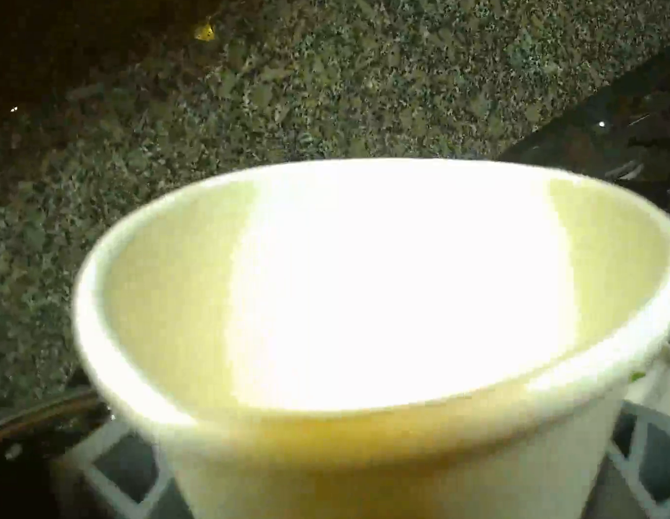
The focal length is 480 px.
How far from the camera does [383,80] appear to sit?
0.517 metres

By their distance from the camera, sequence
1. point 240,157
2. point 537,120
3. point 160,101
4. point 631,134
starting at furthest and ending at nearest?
point 537,120 → point 240,157 → point 160,101 → point 631,134

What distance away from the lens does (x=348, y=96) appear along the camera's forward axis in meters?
0.509

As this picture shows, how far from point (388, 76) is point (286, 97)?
11.9 cm

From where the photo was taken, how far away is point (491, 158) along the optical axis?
1.896 feet

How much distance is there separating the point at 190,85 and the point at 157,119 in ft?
0.149

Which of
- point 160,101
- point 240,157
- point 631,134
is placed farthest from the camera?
point 240,157

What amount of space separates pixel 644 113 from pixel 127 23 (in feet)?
1.651

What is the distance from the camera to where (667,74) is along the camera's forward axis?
47.7cm

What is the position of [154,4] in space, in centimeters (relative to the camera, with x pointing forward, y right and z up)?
(43.6, -17.4, 23.9)

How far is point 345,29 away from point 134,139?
0.243m

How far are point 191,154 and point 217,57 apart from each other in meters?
0.098

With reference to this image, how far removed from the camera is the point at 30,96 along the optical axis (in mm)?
420

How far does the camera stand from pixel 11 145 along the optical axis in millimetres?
423

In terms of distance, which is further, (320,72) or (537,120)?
(537,120)

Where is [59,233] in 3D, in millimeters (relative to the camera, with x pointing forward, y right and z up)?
(450, -260, 23)

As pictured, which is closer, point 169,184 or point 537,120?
point 169,184

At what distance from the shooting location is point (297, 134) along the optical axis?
19.69 inches

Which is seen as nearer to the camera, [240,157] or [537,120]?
[240,157]

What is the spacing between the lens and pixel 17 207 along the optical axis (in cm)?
43.4

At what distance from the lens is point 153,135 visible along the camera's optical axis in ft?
1.506

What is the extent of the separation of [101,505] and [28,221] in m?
0.452

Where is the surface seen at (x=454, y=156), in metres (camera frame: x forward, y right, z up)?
(0.563, 0.144, 0.125)
